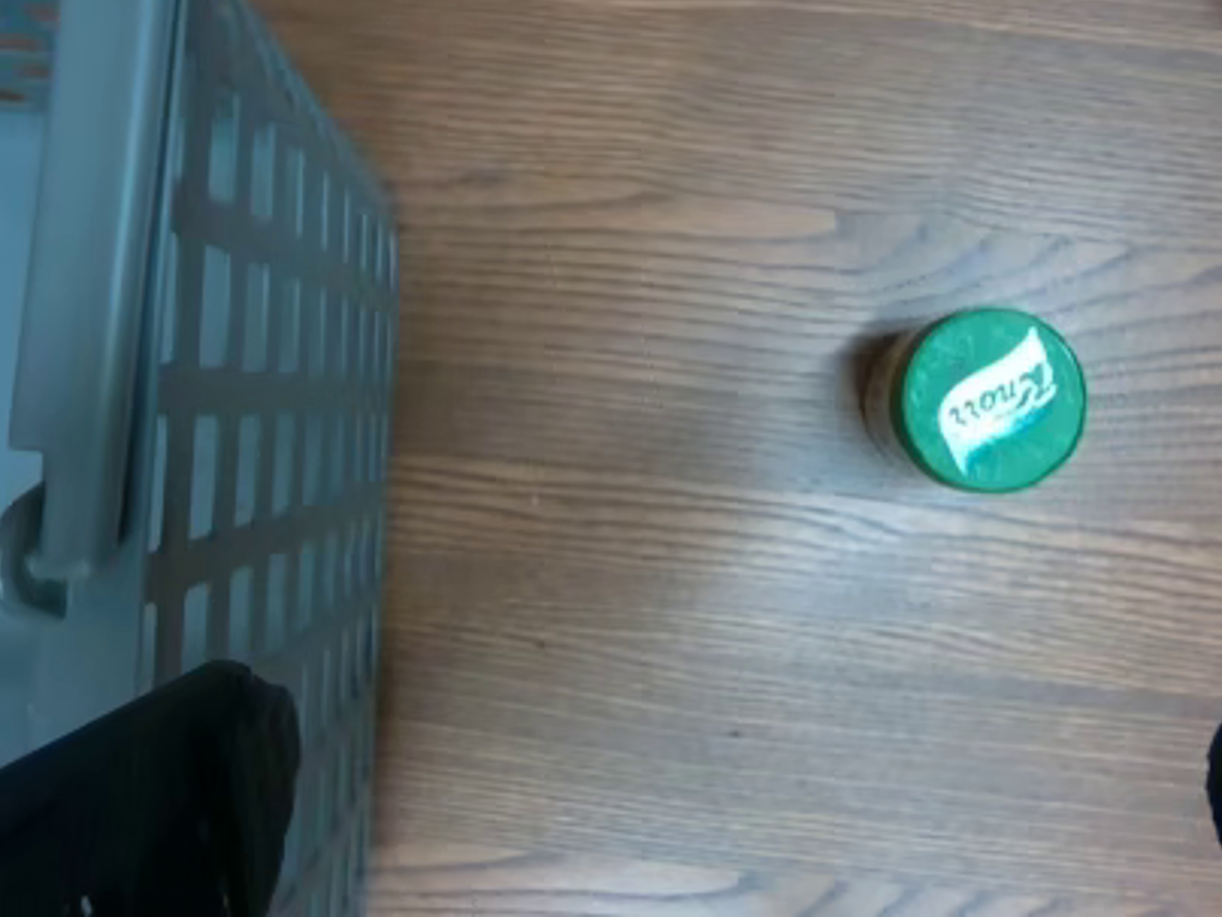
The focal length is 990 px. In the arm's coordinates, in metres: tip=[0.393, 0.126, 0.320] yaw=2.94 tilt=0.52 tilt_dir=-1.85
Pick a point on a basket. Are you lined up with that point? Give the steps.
Basket: at (83, 225)
Where the gripper would land: (705, 500)
Gap right in the image ≈ -0.097 m
Gap up in the image ≈ 0.059 m
Image right, in the arm's axes = (cos(yaw), sin(yaw)) = (cos(2.94), sin(2.94)) = (-0.980, 0.200)
Image up, in the arm's axes = (-sin(yaw), cos(yaw)) = (-0.200, -0.980)
Move = gap right · image right + gap up · image up = -0.097 · (-0.980, 0.200) + 0.059 · (-0.200, -0.980) = (0.083, -0.077) m
Target = tip + move = (0.393, 0.126) + (0.083, -0.077) = (0.476, 0.049) m
Length of the move = √(0.083² + (-0.077)²) = 0.113 m
Lined up (within 0.02 m)? 0.113 ≥ 0.02, so no
